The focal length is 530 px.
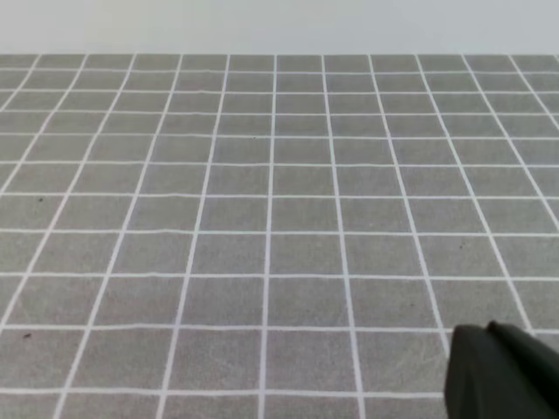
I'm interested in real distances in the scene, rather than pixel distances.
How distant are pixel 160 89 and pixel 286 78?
0.107 meters

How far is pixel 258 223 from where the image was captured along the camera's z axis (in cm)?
31.6

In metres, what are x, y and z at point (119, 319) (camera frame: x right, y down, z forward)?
(-0.073, 0.046, 0.259)

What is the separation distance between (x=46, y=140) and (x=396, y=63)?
1.018 feet

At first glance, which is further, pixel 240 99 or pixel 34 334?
pixel 240 99

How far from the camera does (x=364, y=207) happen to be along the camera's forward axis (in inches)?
13.04

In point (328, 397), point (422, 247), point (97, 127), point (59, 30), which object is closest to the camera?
point (328, 397)

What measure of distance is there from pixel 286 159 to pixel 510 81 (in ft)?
0.789

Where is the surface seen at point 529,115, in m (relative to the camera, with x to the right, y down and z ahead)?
(0.207, -0.087, 0.427)

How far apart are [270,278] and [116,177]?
131 mm

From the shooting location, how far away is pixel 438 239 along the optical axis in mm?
311

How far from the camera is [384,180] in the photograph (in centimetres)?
35.3

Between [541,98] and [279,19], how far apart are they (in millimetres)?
241

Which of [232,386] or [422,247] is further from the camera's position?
[422,247]

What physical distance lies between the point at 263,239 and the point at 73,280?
0.340ft

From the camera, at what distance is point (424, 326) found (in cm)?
26.2

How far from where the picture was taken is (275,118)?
1.343 feet

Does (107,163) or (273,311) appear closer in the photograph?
(273,311)

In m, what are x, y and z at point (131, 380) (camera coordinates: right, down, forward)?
(-0.061, 0.068, 0.234)

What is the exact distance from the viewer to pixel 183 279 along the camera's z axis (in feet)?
0.918

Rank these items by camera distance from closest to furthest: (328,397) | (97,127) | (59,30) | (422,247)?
(328,397) → (422,247) → (97,127) → (59,30)

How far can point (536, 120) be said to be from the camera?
0.422 metres

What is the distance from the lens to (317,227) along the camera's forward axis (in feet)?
1.033
